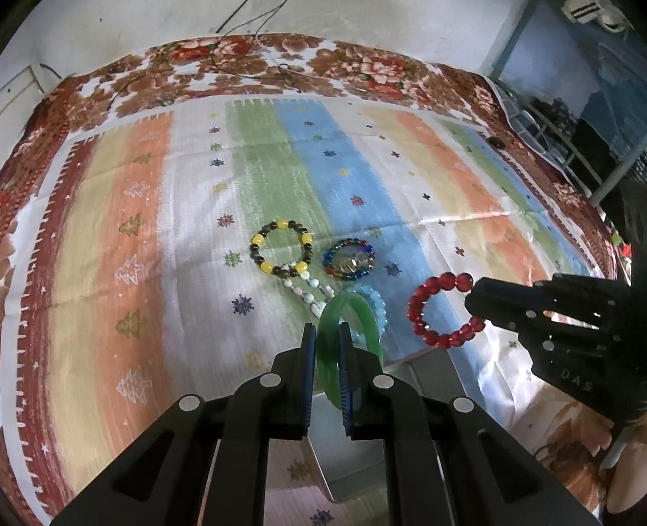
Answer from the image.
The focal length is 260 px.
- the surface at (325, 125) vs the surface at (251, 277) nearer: surface at (251, 277)
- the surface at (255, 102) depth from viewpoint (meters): 0.484
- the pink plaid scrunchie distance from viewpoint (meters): Not in frame
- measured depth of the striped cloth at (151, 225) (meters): 0.280
